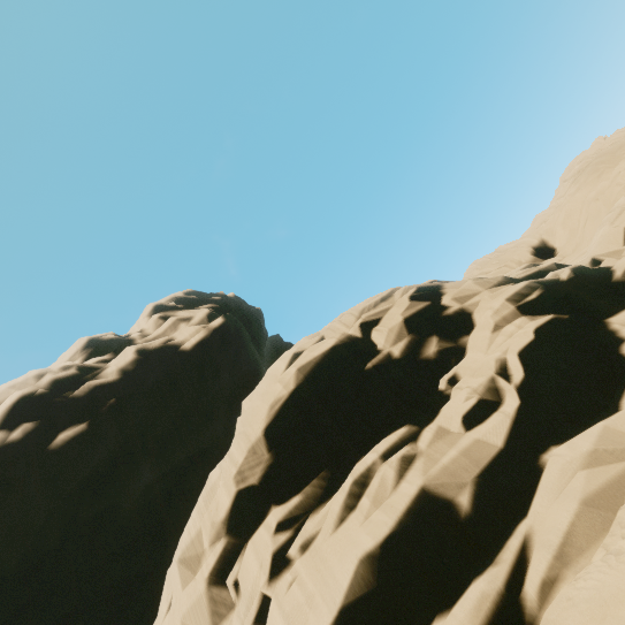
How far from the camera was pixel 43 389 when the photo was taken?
2735 centimetres

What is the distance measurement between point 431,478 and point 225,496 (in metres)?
6.17

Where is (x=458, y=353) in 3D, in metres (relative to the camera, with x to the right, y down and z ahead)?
(5.54, 1.57, 13.78)

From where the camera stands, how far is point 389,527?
8.60 metres

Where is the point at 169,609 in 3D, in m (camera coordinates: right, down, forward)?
(-4.54, 9.49, 12.32)

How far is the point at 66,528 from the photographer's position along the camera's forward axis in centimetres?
2169

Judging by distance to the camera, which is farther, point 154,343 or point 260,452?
point 154,343

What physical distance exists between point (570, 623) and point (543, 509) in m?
2.59

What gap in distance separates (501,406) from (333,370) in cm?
583

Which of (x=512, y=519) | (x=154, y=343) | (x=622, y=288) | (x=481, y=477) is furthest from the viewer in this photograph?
(x=154, y=343)

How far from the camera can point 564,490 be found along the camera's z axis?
855 centimetres

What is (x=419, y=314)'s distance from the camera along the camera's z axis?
15.2 m

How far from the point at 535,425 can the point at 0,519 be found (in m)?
26.4

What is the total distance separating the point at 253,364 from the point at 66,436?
15.2 meters

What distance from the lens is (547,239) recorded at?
30489 millimetres

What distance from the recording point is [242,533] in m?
11.3

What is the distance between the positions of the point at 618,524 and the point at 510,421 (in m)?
3.21

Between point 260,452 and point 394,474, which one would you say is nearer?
point 394,474

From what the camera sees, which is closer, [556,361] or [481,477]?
[481,477]

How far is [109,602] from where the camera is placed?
20.0m

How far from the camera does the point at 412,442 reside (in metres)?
11.1

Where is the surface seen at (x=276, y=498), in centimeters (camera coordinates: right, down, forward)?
(-103, 550, 1113)

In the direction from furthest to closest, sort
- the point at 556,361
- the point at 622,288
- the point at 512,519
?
the point at 622,288, the point at 556,361, the point at 512,519
